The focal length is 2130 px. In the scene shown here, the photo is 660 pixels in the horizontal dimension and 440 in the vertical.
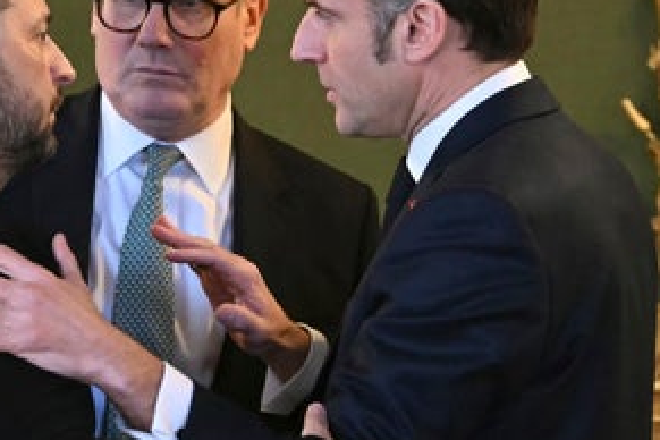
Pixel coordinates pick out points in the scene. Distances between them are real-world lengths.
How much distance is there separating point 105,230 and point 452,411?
31.2 inches

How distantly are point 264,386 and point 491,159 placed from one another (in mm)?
691

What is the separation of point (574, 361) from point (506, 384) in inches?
3.6

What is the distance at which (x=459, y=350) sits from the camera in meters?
2.34

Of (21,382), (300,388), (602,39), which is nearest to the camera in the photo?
(21,382)

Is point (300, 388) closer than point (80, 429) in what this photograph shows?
No

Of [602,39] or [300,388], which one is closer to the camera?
[300,388]

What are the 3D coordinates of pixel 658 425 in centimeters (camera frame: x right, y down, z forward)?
(62, 39, 408)

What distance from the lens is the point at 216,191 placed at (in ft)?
10.1

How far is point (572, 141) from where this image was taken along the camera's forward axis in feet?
8.20

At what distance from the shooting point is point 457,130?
2.50 metres

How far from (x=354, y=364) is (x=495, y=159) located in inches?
11.1

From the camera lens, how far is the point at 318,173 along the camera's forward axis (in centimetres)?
317

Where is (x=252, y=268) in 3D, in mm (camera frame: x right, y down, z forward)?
(-102, 65, 2828)

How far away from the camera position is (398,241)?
242 centimetres

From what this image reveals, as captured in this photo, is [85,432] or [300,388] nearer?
[85,432]

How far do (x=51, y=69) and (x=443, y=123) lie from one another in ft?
1.53

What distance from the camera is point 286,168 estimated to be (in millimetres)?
3145

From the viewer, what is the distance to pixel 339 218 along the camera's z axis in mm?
3168

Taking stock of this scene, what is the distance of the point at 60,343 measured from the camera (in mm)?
2354

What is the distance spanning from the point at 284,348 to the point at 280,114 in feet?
5.23

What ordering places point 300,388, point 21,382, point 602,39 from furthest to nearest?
point 602,39, point 300,388, point 21,382

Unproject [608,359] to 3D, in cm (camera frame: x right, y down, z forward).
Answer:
(31, 16, 242)
